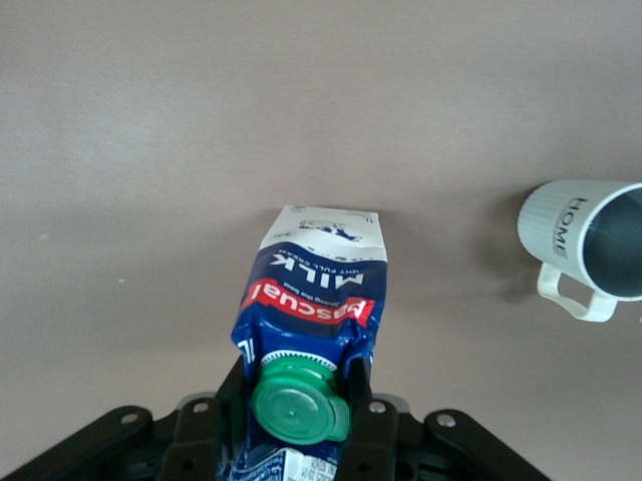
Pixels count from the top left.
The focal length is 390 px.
Checking: how far is pixel (99, 276) from pixel (302, 342), in centimetres?
=> 31.7
Estimate how far from the lens pixel (302, 342) is. (in centimetres)
=> 13.9
how far away is pixel (253, 299) from pixel (546, 340)
(in centimetres)
=> 34.4
Which of pixel (253, 299) and pixel (99, 276) is at the front, depth-wise?
=> pixel (253, 299)
